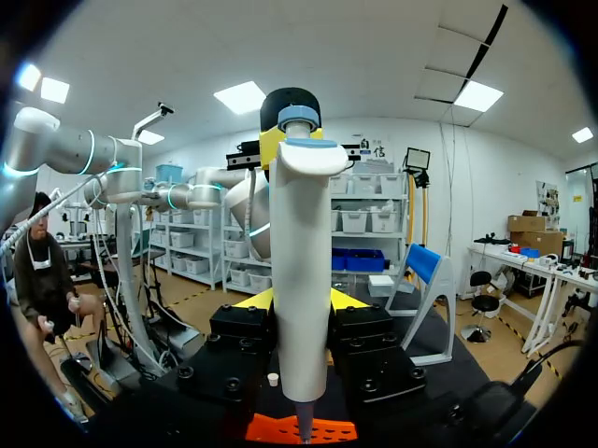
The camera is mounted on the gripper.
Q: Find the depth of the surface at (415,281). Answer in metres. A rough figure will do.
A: Approx. 2.2 meters
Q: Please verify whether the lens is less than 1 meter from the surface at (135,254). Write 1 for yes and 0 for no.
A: 0
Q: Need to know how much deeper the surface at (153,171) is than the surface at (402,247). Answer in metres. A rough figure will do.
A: Approx. 1.5 meters
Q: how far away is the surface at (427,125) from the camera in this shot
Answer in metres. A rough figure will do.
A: Approx. 2.3 meters
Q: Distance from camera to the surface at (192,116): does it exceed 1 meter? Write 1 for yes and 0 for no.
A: 1
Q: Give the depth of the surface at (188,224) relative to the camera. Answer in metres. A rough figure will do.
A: Approx. 2.8 meters
